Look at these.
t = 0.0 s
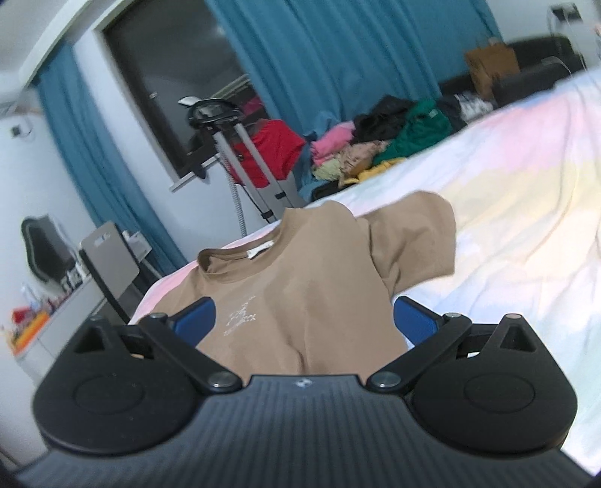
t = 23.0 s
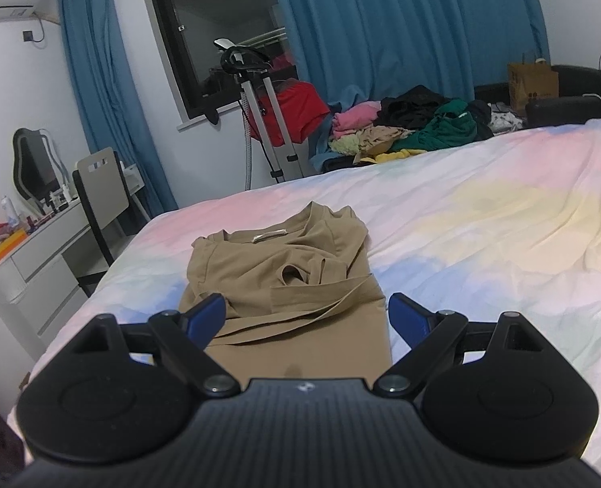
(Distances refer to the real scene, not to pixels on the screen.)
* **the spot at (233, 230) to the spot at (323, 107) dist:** 0.9 m
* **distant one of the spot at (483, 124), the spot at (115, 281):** the spot at (483, 124)
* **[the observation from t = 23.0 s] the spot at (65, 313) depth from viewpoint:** 0.9 m
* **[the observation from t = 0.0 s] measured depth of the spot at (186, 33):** 1.3 m
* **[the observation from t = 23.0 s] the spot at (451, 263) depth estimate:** 0.3 m
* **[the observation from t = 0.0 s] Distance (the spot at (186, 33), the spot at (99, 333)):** 2.0 m
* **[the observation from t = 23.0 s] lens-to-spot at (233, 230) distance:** 0.5 m
